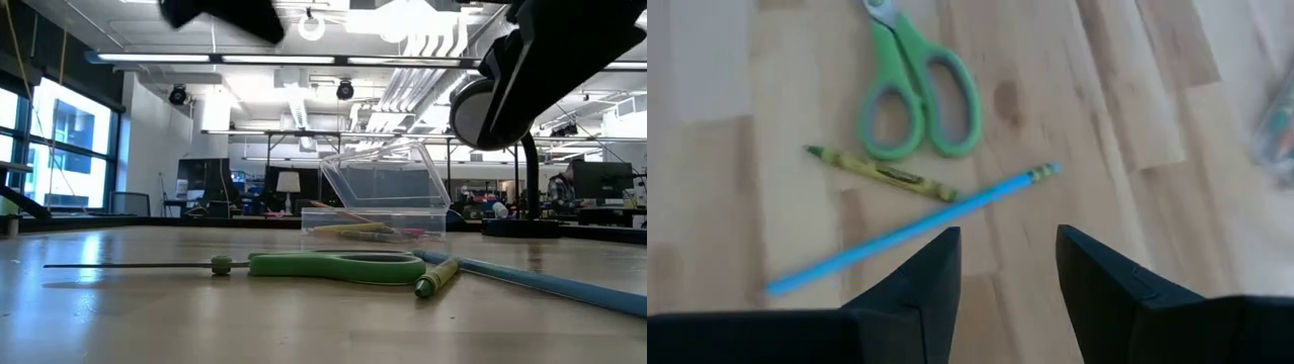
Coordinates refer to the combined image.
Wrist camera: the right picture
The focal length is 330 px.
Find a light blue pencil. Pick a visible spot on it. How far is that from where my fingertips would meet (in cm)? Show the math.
Where the fingertips would meet: pixel (1009, 237), depth ≈ 10.9 cm
Light blue pencil: pixel (911, 231), depth ≈ 18.7 cm
Forward = object depth − fingertip depth = 18.7 − 10.9 = 7.8 cm
Right of the fingertips ≈ -4.8 cm
Down from the fingertips ≈ 1.0 cm
Total distance = √(forward² + right² + down²) = √(7.8² + (-4.8)² + 1.0²) = 9.2 cm
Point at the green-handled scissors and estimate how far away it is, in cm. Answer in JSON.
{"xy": [912, 85], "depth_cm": 20.4}
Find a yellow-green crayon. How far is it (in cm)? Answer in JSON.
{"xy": [881, 172], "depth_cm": 18.9}
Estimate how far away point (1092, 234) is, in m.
0.20
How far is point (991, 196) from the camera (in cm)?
19.4
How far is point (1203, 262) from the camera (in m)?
0.20
